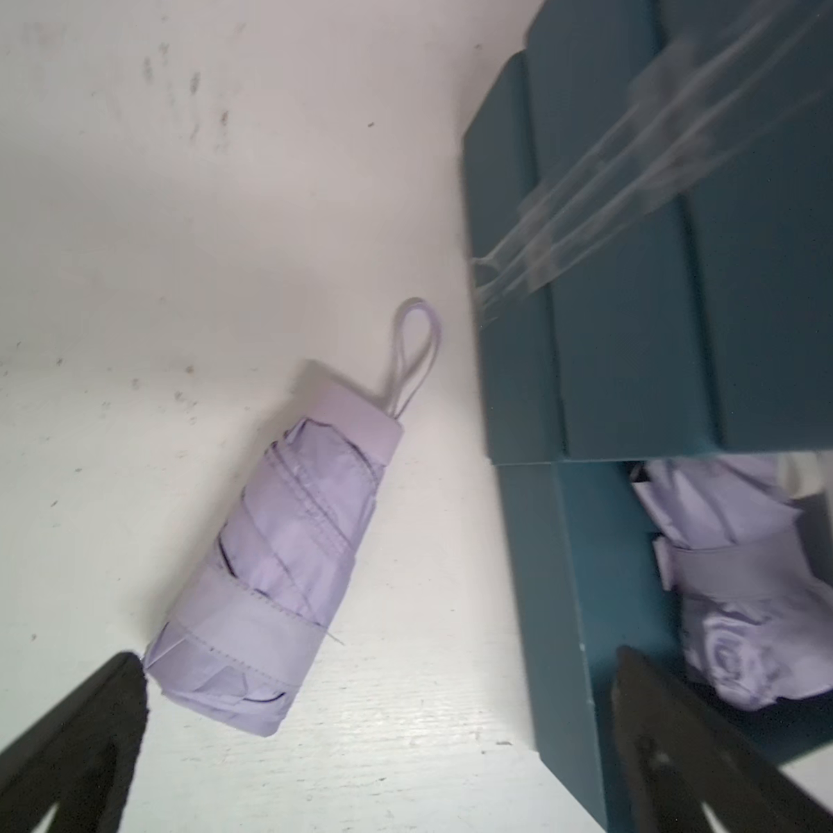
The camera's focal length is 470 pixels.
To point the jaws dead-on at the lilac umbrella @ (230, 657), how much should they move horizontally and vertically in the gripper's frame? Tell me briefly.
It's 7.0 cm to the left and 9.9 cm down.
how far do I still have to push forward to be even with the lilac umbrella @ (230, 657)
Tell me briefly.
The lilac umbrella @ (230, 657) is 7.9 cm ahead.
